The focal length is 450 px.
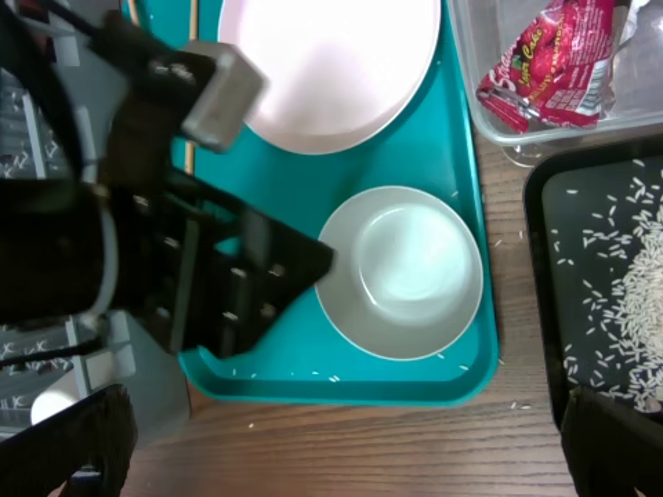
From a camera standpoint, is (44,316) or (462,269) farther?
(462,269)

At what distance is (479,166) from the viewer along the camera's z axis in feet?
1.032

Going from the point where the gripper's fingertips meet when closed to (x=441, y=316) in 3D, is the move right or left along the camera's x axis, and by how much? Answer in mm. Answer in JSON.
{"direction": "right", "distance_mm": 78}

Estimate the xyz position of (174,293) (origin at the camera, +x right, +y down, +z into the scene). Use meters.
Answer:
(-0.067, 0.019, 0.196)

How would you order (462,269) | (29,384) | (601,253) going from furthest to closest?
(29,384)
(462,269)
(601,253)

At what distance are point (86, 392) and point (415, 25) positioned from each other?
1.274 feet

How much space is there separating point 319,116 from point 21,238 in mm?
244

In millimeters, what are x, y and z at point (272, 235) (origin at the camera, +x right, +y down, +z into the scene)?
(-25, -6, 197)

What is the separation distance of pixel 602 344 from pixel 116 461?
0.301 meters

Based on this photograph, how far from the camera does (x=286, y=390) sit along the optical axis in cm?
40.0

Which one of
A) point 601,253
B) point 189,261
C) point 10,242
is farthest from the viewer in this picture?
point 601,253

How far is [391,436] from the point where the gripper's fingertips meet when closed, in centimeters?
30.6

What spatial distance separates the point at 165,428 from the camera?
44.5 centimetres

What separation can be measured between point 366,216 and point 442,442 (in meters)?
0.189

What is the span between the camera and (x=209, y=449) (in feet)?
1.522

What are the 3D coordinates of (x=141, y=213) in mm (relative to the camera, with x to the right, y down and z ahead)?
(-81, -15, 194)

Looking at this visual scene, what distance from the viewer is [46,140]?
1.238 feet

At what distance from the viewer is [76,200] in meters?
0.179

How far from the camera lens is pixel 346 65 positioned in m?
0.346

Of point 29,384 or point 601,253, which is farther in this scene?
point 29,384

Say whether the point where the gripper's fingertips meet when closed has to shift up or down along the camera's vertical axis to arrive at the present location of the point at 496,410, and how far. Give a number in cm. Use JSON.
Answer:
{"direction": "down", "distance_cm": 8.7}

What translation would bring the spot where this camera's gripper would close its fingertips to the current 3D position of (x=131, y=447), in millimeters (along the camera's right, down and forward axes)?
(-46, 9, 3)

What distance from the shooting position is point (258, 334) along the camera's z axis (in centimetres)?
21.5

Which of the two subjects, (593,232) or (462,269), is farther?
(462,269)

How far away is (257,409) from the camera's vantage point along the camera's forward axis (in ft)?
1.409

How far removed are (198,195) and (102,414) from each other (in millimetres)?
148

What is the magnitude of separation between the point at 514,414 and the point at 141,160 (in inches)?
11.76
